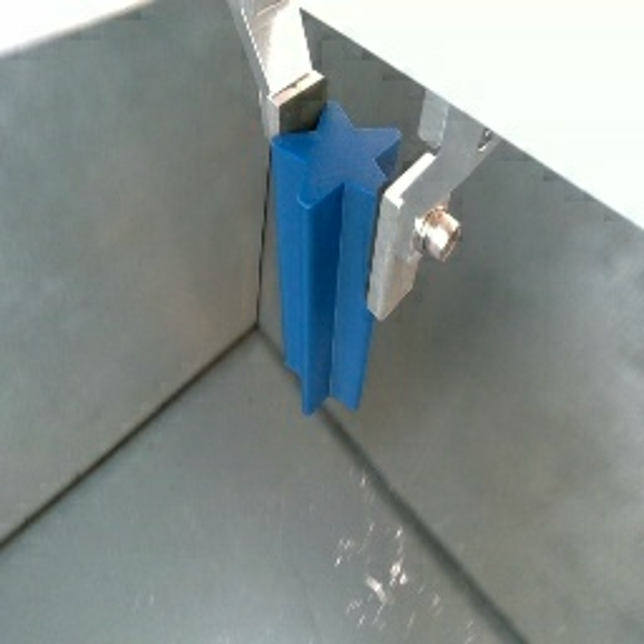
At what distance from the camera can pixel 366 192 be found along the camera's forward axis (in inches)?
4.59

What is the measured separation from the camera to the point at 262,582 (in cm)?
23.9

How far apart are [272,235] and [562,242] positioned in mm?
215

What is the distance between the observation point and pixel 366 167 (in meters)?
0.123

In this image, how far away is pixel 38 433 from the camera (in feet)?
0.861

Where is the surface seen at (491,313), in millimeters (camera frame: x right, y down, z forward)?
(104, -5, 230)

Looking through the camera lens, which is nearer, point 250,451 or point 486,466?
point 486,466

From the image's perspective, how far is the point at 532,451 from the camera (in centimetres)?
21.2

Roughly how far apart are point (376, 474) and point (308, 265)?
6.79 inches

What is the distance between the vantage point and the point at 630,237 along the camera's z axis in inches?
7.75

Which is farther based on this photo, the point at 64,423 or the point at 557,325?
the point at 64,423

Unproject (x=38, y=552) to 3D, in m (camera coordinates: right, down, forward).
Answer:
(-0.180, 0.111, 0.254)

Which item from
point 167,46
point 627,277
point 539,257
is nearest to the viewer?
point 627,277

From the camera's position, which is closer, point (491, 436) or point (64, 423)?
point (491, 436)

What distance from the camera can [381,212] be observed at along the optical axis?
0.353ft

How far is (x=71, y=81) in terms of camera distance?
27.4 centimetres

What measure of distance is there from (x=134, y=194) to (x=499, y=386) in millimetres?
268

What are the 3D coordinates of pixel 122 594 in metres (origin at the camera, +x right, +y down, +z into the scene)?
(-0.118, 0.124, 0.239)

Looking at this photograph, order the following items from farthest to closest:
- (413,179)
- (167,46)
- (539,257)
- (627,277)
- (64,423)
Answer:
(167,46)
(64,423)
(539,257)
(627,277)
(413,179)

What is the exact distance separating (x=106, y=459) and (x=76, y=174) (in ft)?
0.506

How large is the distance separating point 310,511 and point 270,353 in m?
0.108

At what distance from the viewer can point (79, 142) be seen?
0.275 meters

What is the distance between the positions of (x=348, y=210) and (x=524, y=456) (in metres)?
0.160
